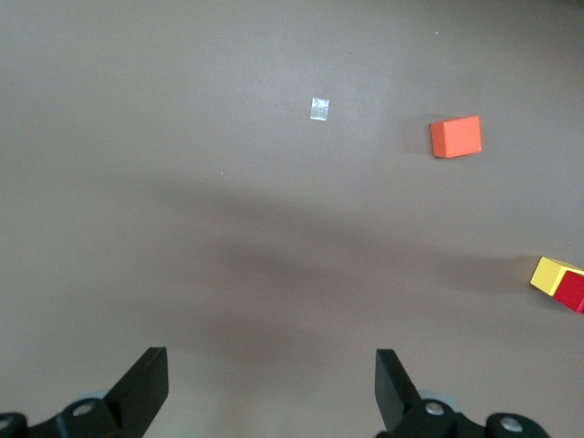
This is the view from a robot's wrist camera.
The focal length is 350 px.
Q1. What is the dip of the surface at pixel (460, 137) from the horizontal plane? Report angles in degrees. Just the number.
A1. 1

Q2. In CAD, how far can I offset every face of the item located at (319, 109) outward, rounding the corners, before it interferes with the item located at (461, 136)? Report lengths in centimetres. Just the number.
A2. 14.7

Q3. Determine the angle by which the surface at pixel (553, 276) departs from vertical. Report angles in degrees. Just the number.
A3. 4

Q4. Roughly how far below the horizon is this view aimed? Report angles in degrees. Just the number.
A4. 78

